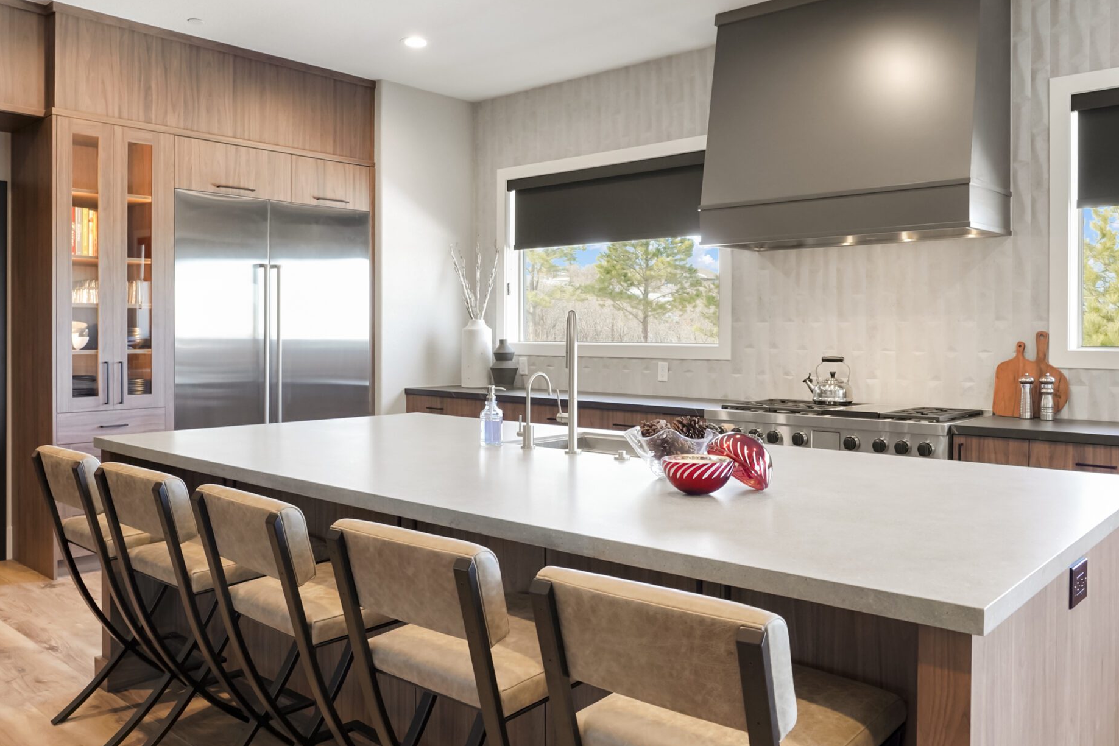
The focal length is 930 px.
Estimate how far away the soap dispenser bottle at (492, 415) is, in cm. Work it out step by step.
Edge pixels: (490, 384), (490, 445)
True size ~ 18.8 cm
Size in pixels = 445 - 384 = 61 px
Distance from the camera = focal length * true size / size in pixels = 930 * 18.8 / 61 = 286.6 cm
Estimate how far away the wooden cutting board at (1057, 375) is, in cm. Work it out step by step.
Edge pixels: (1046, 331), (1056, 413)
True size ~ 33.5 cm
Size in pixels = sqrt((1056 - 1046)**2 + (413 - 331)**2) = 83 px
Distance from the camera = focal length * true size / size in pixels = 930 * 33.5 / 83 = 375.4 cm
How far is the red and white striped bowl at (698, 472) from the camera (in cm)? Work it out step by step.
Edge pixels: (661, 466), (735, 466)
True size ~ 15.6 cm
Size in pixels = 735 - 661 = 74 px
Distance from the camera = focal length * true size / size in pixels = 930 * 15.6 / 74 = 196.1 cm
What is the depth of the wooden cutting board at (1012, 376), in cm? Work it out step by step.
Edge pixels: (1024, 342), (995, 415)
True size ~ 32.5 cm
Size in pixels = sqrt((1024 - 995)**2 + (415 - 342)**2) = 79 px
Distance from the camera = focal length * true size / size in pixels = 930 * 32.5 / 79 = 382.6 cm
